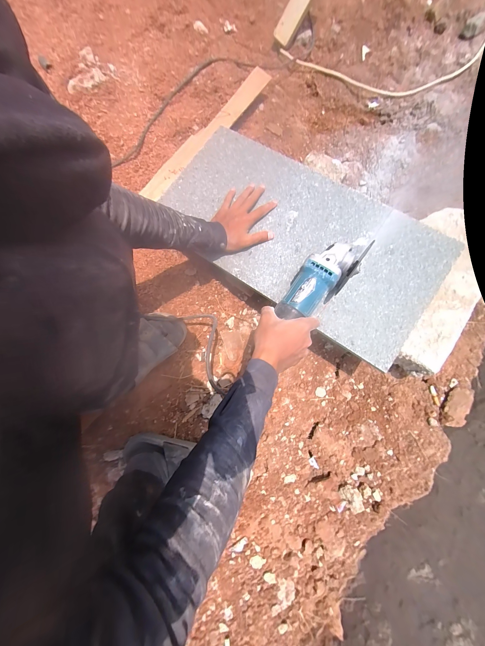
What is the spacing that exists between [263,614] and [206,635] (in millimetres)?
120

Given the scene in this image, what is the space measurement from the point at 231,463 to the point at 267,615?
0.466 meters

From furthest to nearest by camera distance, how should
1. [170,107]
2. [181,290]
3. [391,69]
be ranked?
[391,69], [170,107], [181,290]

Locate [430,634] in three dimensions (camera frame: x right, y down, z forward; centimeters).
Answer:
(67.9, 112.8, 84.0)

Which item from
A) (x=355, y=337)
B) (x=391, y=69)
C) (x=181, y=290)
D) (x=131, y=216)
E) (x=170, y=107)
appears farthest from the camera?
(x=391, y=69)

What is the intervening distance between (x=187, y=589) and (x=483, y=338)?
2.335 feet

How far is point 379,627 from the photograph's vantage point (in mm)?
1009

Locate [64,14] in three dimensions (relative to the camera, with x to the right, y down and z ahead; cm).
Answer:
(-49.6, -86.0, 64.7)

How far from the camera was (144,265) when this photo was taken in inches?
21.95

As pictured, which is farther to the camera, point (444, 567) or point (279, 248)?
point (444, 567)

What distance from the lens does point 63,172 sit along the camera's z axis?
91 mm

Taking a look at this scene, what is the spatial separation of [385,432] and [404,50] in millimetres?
1136

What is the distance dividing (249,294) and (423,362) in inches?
14.59

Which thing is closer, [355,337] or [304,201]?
[355,337]

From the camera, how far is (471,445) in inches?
40.41

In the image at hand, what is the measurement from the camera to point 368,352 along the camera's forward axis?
42.1cm

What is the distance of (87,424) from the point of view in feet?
1.667

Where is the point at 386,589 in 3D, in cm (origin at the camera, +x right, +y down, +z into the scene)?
(66.4, 123.0, 107.2)

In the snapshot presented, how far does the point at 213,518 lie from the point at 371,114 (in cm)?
104.2

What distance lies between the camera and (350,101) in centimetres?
71.0

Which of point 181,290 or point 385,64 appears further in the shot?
point 385,64

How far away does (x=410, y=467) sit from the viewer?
497mm

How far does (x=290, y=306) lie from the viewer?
375 millimetres
